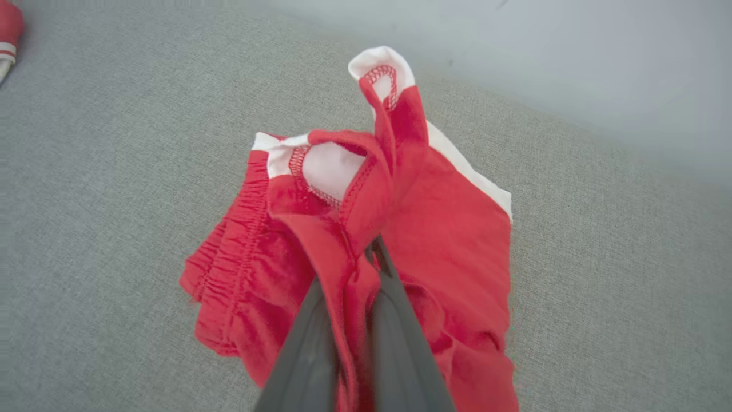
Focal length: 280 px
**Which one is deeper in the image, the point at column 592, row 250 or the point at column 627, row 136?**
The point at column 627, row 136.

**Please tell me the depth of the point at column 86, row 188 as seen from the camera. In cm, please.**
19.4 cm.

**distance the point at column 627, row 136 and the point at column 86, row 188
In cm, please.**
58.3 cm.

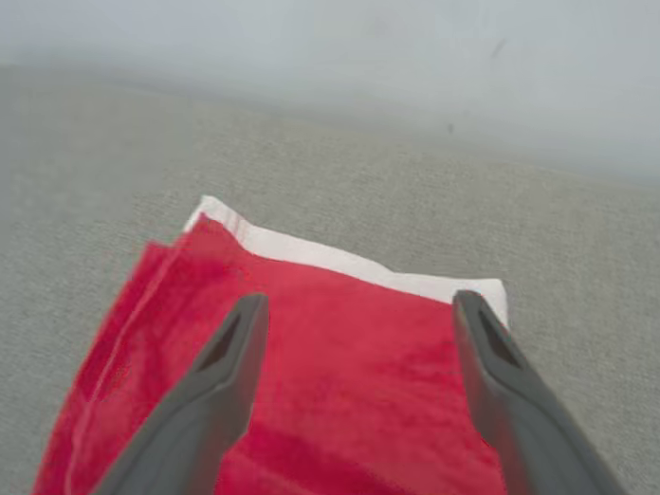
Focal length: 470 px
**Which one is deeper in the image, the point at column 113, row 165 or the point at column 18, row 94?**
The point at column 18, row 94.

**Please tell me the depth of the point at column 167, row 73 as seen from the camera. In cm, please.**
53.6 cm.

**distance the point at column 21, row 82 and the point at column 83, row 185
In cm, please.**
15.9 cm.

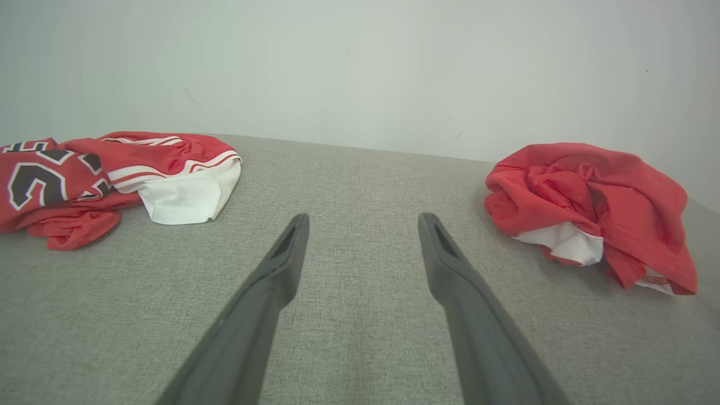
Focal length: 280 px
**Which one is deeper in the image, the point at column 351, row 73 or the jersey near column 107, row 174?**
The point at column 351, row 73.

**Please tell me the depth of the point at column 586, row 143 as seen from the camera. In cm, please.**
64.8 cm.

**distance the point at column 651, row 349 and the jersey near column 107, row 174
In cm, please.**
47.9 cm.

